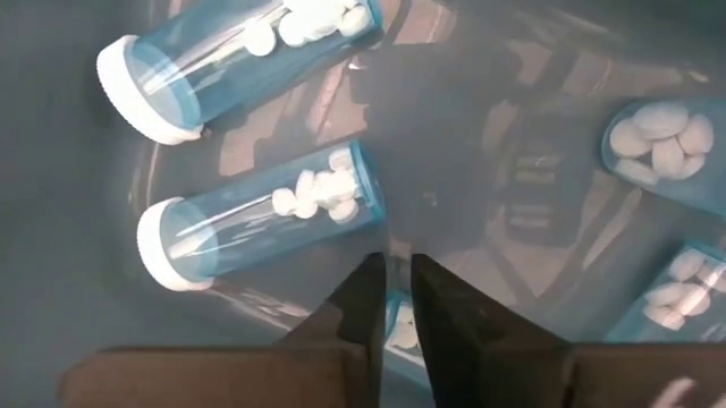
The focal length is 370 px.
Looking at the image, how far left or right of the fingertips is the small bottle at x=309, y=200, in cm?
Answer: I'd say 2.5 cm to the left.
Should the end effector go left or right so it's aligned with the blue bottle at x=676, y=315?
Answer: Hmm, right.
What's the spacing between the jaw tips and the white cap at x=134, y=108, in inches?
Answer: The fingertips are 3.1 in from the white cap at x=134, y=108.
